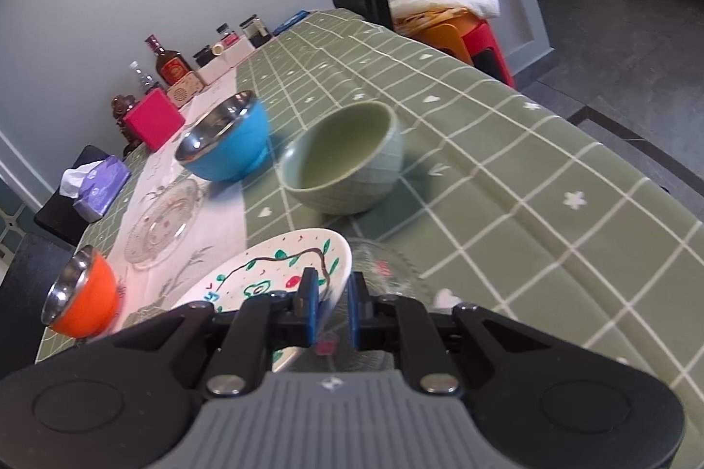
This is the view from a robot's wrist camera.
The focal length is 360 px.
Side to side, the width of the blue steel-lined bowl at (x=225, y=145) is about 0.112 m.
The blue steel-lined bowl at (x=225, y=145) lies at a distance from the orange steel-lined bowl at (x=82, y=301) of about 0.251 m.
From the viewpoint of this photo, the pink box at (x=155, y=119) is 0.826 m away.
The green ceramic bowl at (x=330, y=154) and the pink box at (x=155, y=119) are 0.696 m apart.
